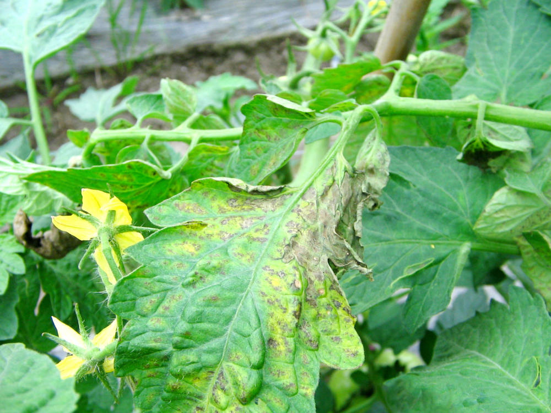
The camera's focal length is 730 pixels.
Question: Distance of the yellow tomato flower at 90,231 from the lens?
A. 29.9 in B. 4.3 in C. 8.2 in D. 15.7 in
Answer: C

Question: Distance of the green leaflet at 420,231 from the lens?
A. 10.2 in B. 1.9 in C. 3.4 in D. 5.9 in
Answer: A

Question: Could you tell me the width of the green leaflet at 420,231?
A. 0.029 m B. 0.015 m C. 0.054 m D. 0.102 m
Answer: C

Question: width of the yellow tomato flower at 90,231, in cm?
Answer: 2.1 cm

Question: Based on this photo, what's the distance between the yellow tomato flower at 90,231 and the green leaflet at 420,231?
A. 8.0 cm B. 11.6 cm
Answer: B

